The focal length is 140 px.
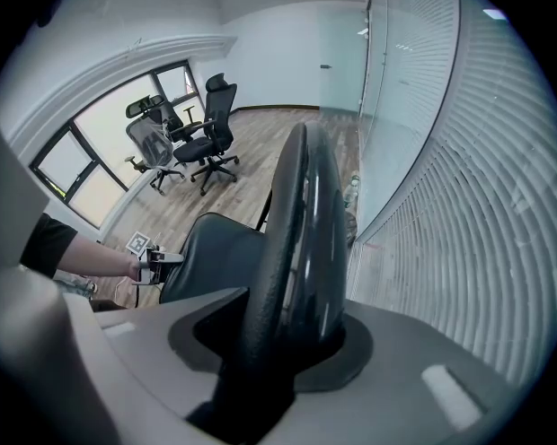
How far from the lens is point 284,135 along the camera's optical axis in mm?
2072

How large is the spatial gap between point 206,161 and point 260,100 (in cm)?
312.1

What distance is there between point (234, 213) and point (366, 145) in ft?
5.433

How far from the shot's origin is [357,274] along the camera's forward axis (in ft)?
2.630

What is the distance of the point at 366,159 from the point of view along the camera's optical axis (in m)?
1.246

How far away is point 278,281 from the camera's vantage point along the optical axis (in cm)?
6.5

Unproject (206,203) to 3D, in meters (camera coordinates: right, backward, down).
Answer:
(-0.791, -1.371, -0.213)

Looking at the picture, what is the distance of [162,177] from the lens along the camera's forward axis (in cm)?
164.8

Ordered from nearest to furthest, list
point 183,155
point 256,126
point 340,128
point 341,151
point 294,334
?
1. point 294,334
2. point 183,155
3. point 341,151
4. point 340,128
5. point 256,126

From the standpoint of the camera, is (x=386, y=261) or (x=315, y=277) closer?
(x=315, y=277)

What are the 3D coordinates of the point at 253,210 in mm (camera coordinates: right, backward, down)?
(-226, -1226, -112)

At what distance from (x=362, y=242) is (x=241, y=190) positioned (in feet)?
4.031

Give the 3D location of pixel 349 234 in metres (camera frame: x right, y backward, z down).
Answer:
(0.509, -0.918, 0.087)

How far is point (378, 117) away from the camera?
0.898m

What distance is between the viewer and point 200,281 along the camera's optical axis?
13.21 inches

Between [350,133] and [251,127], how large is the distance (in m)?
1.955

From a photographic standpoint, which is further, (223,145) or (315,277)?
(223,145)

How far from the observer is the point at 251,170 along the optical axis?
5.233 ft

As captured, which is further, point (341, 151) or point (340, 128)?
point (340, 128)

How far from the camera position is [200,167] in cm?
181.3

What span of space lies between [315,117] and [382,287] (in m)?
3.337

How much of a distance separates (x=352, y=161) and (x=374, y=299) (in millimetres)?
1590

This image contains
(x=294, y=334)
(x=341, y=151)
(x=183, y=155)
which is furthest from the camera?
(x=341, y=151)
